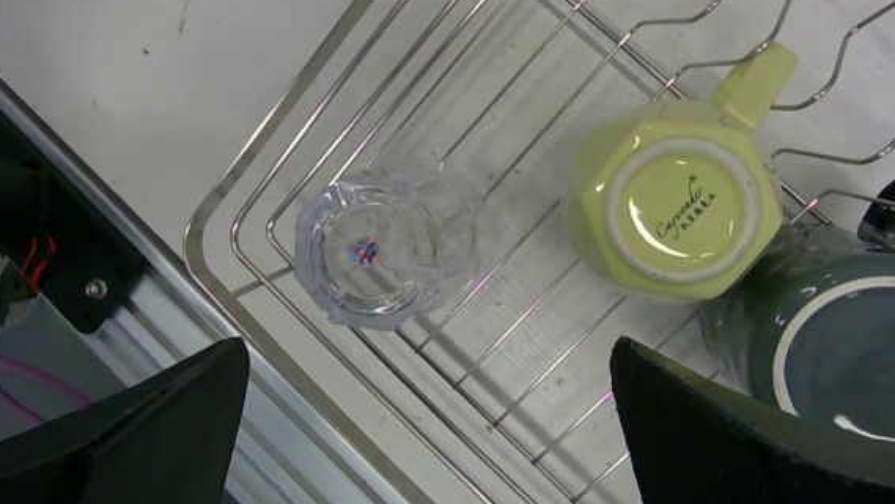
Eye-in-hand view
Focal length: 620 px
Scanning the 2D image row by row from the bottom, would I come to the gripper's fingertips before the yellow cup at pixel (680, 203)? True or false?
True.
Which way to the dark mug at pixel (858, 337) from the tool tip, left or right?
Right, as far as I can tell.
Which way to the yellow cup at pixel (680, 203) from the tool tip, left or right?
Right, as far as I can tell.
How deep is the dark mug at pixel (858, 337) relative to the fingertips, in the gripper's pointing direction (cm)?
Estimated 3.3 cm.
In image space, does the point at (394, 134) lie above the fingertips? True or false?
True.
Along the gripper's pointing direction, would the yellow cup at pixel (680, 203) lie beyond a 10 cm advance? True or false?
False.
